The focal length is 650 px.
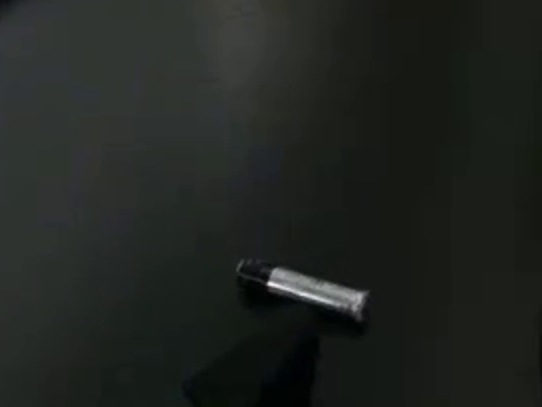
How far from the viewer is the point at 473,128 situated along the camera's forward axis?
10.47 inches

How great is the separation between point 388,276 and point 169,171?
10.3 centimetres

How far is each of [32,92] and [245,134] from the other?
0.365ft

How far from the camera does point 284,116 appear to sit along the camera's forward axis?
0.287m

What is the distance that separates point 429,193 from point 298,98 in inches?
3.33

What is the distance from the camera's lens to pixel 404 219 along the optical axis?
0.766 ft

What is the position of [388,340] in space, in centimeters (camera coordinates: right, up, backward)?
(3.7, -4.3, -19.7)

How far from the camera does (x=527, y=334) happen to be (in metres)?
0.192

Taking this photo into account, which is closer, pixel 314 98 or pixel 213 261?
pixel 213 261

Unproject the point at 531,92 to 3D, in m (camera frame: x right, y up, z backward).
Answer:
(0.118, 0.051, -0.280)

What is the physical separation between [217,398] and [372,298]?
5.56 inches

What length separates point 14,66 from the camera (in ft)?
1.125

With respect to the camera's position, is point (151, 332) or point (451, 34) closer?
point (151, 332)

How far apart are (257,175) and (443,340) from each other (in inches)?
4.09

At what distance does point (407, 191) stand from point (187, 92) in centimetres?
12.1

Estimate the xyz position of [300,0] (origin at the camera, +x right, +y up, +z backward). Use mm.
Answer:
(18, 113, -364)

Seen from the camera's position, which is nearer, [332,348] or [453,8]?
[332,348]

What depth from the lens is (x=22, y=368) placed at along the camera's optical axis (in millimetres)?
209

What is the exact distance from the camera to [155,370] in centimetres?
20.1

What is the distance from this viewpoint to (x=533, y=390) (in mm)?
178

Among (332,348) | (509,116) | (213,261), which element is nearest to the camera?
(332,348)

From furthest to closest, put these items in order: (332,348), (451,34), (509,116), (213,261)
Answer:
(451,34), (509,116), (213,261), (332,348)

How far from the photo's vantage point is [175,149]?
279mm
